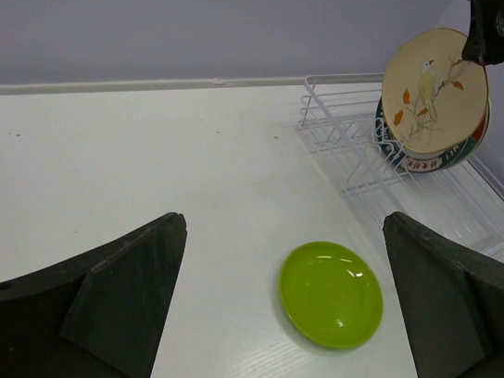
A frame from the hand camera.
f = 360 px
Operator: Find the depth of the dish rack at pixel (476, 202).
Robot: 75.3 cm
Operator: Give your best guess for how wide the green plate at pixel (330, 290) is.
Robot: 15.1 cm
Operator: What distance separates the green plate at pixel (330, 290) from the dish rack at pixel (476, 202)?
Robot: 42.3 cm
